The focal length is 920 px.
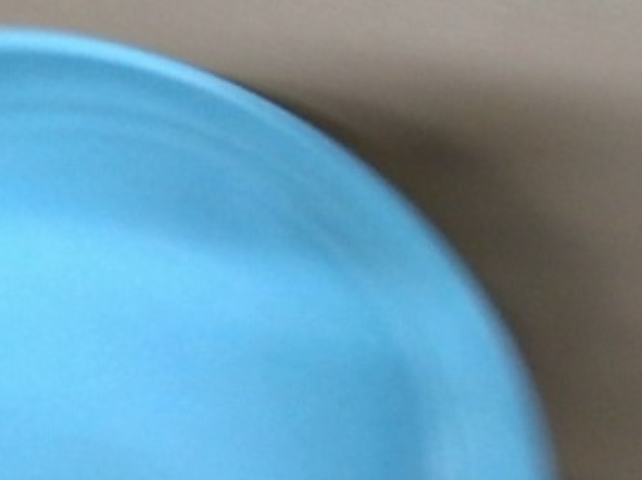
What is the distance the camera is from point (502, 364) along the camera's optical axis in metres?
0.170

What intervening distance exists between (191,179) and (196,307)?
2.8 cm

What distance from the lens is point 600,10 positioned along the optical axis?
17.7cm

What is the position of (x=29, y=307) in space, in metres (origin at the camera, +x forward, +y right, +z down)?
(0.196, -0.061, 0.015)

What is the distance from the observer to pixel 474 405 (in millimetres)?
179

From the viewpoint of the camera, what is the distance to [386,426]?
193 millimetres

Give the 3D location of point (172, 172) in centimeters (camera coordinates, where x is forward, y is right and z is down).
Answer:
(18.2, -2.9, -1.3)

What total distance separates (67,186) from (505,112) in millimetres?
88

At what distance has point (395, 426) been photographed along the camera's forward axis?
0.631 ft

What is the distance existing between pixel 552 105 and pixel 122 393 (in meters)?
0.108

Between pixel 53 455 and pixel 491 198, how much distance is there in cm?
11.1

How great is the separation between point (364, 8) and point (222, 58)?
30mm

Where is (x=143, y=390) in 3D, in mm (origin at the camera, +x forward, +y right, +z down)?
(198, -38, 33)

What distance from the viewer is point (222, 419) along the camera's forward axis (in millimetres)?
198

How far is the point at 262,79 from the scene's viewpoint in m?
0.187

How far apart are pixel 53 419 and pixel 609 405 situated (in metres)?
0.122

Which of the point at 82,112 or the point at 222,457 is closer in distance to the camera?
the point at 82,112

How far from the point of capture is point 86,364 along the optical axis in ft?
0.650

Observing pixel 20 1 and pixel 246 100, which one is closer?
pixel 246 100

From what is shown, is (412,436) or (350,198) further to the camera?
(412,436)

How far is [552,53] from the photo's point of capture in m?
0.179
